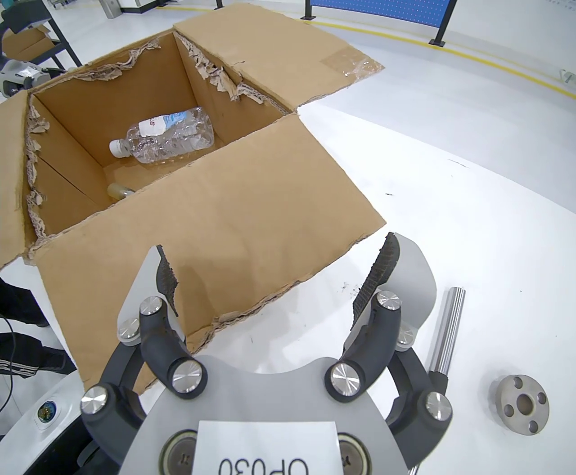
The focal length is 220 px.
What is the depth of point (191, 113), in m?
0.359
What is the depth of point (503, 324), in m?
0.233
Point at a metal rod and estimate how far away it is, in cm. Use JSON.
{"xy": [446, 331], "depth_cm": 23.5}
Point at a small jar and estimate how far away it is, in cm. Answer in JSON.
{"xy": [117, 190], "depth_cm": 36.4}
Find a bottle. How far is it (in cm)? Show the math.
Pixel: (166, 135)
Edges: (111, 153), (211, 124)
Apparent size = √((211 − 111)² + (153 − 124)²) = 104 px
True size ≈ 18.0 cm
Depth = focal length × true size / apparent size = 220 × 18.0 / 104 = 38.1 cm
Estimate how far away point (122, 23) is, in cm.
275.2
